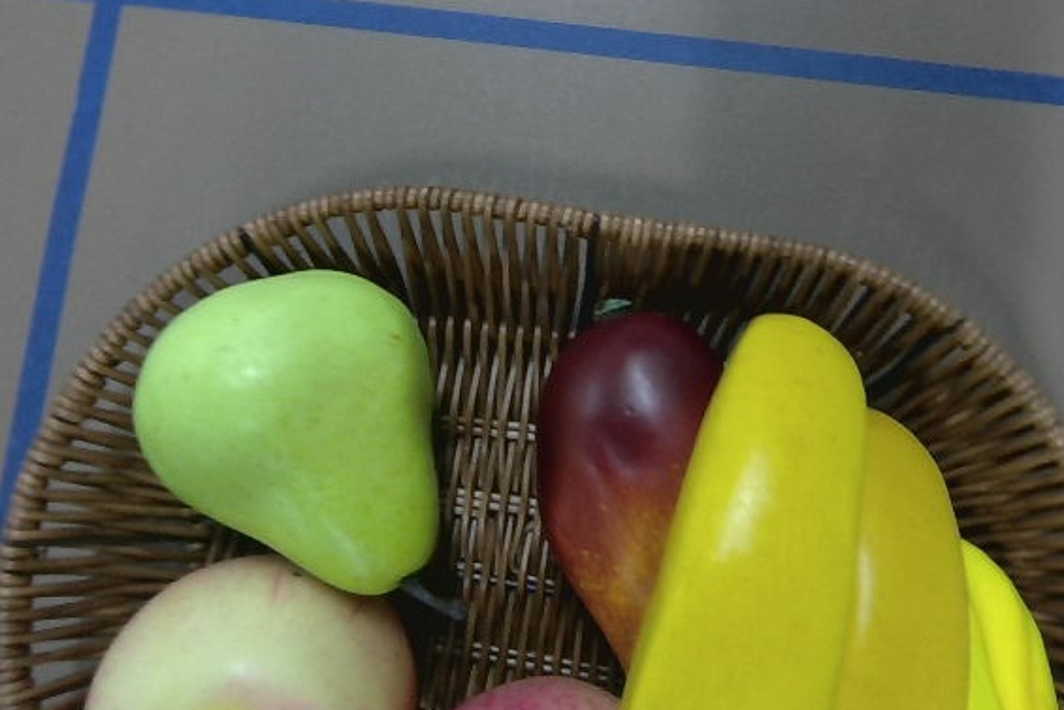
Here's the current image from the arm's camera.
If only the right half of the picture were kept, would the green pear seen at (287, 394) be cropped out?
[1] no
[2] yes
2
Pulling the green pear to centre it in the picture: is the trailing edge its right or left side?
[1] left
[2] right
1
